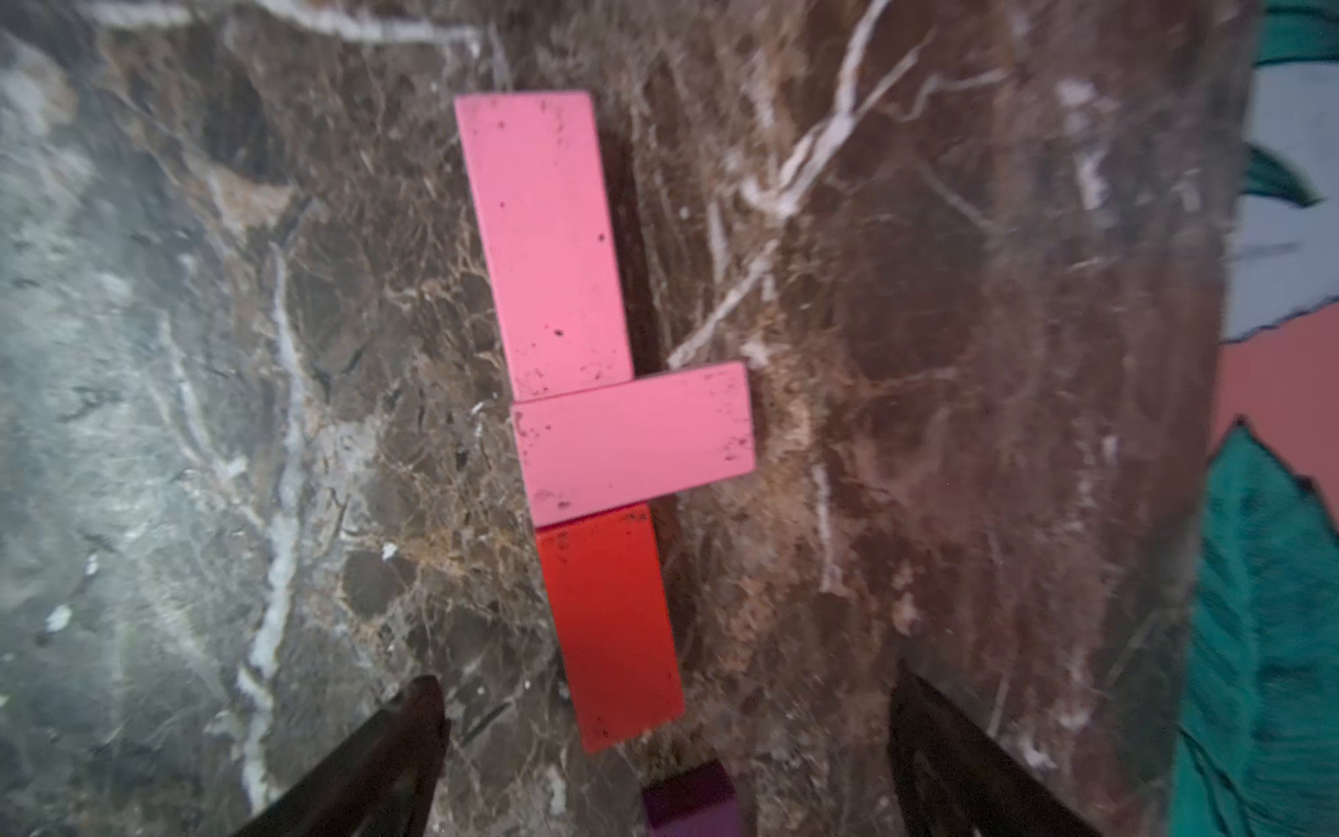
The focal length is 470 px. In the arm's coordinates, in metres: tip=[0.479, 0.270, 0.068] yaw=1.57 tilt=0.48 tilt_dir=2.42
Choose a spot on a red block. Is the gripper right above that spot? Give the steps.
Red block: pixel (611, 622)
Going straight down, the gripper lands at: (626, 617)
Offset right in the image ≈ -0.004 m
Offset up in the image ≈ -0.001 m
Image right, in the arm's axes = (cos(yaw), sin(yaw)) = (cos(1.57), sin(1.57)) = (0.001, 1.000)
Image up, in the arm's axes = (-sin(yaw), cos(yaw)) = (-1.000, 0.001)
Move = offset right × image right + offset up × image up = -0.004 × (0.001, 1.000) + (-0.001) × (-1.000, 0.001) = (0.001, -0.004) m
Target = tip + move = (0.479, 0.270) + (0.001, -0.004) = (0.480, 0.266) m
Length of the move = √(0.001² + (-0.004)²) = 0.004 m
Lined up (within 0.02 m)? 0.004 < 0.02, so yes
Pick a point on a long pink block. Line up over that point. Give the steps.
Long pink block: pixel (545, 247)
Going straight down, the gripper lands at: (626, 617)
Offset right in the image ≈ -0.020 m
Offset up in the image ≈ 0.087 m
Image right, in the arm's axes = (cos(yaw), sin(yaw)) = (cos(1.57), sin(1.57)) = (0.001, 1.000)
Image up, in the arm's axes = (-sin(yaw), cos(yaw)) = (-1.000, 0.001)
Move = offset right × image right + offset up × image up = -0.020 × (0.001, 1.000) + 0.087 × (-1.000, 0.001) = (-0.087, -0.020) m
Target = tip + move = (0.479, 0.270) + (-0.087, -0.020) = (0.392, 0.250) m
Length of the move = √((-0.087)² + (-0.020)²) = 0.089 m
Already lined up (within 0.02 m)? 0.089 ≥ 0.02, so no
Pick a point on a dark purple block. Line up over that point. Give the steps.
Dark purple block: pixel (692, 805)
Going straight down, the gripper lands at: (626, 617)
Offset right in the image ≈ 0.022 m
Offset up in the image ≈ -0.063 m
Image right, in the arm's axes = (cos(yaw), sin(yaw)) = (cos(1.57), sin(1.57)) = (0.001, 1.000)
Image up, in the arm's axes = (-sin(yaw), cos(yaw)) = (-1.000, 0.001)
Move = offset right × image right + offset up × image up = 0.022 × (0.001, 1.000) + (-0.063) × (-1.000, 0.001) = (0.063, 0.022) m
Target = tip + move = (0.479, 0.270) + (0.063, 0.022) = (0.542, 0.292) m
Length of the move = √(0.063² + 0.022²) = 0.067 m
Already lined up (within 0.02 m)? 0.067 ≥ 0.02, so no
